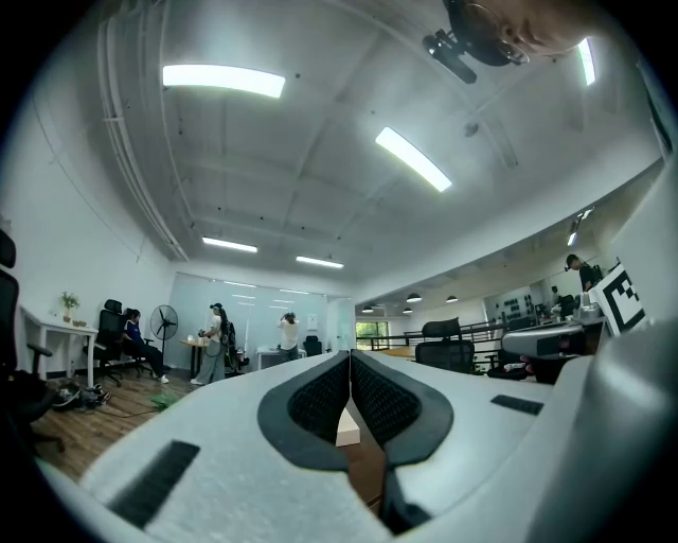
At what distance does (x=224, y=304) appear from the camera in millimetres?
3616

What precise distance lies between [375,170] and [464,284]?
5.930 meters

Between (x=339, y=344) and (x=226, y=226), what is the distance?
5.151m

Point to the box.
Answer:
(346, 427)

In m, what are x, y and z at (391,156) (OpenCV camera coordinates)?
(0.819, -1.978, 2.340)

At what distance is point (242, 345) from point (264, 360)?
0.757 m

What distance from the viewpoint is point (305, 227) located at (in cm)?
414.6

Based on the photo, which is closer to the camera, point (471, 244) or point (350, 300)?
point (471, 244)

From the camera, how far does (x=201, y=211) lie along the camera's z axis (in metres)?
3.073

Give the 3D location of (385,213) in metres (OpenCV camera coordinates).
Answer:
(1.011, -1.416, 3.709)

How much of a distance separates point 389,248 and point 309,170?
2940 mm

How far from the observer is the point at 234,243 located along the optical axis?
309.7 cm

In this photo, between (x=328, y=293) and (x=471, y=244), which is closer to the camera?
(x=471, y=244)

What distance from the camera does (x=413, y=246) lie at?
3.712 meters

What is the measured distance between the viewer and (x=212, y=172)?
2330 mm

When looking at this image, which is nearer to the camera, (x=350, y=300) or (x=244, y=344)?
(x=244, y=344)

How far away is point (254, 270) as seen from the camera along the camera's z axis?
4.298 metres

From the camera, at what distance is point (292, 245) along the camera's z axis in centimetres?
474.7
